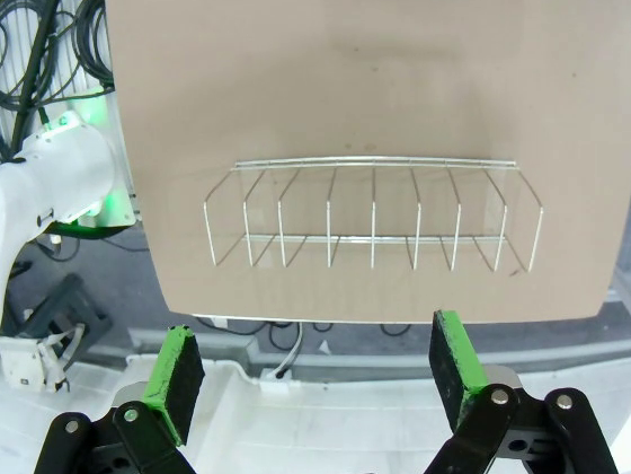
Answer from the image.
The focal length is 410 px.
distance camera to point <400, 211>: 16.9 inches
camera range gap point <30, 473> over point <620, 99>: 39.7 inches
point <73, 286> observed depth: 74.2 inches
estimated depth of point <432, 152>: 15.7 inches
